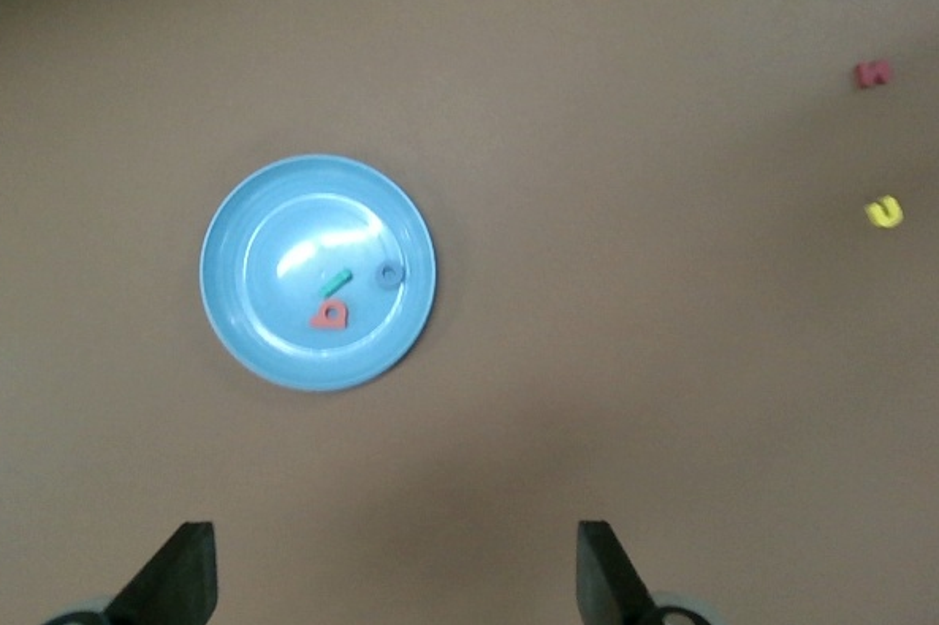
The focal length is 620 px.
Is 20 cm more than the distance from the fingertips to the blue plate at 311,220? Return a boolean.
false
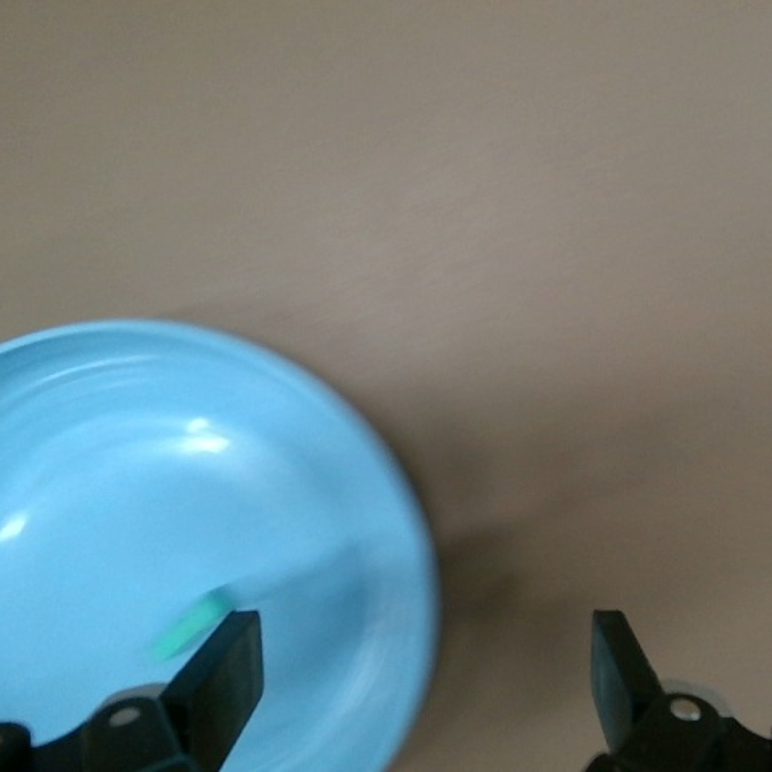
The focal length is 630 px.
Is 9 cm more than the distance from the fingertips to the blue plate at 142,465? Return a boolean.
false
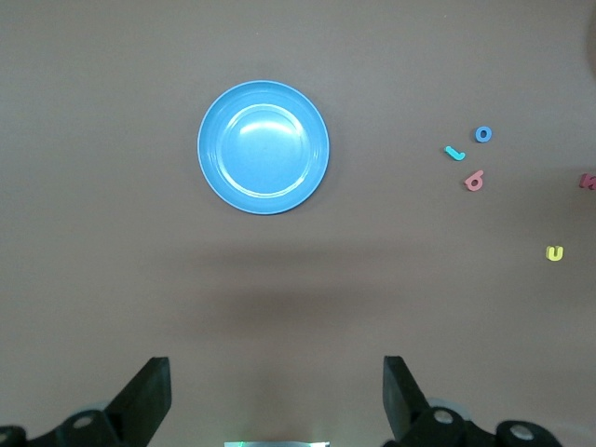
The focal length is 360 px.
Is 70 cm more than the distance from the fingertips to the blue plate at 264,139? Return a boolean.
true
